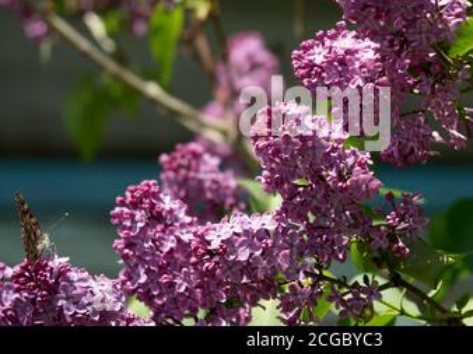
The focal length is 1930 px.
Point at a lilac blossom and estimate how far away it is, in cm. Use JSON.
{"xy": [199, 181], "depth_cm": 137.9}
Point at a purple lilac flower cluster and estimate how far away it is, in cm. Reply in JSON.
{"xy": [314, 207], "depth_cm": 109.8}
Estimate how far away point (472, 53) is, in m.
1.118
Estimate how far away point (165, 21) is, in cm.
176.2
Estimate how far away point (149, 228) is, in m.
1.163
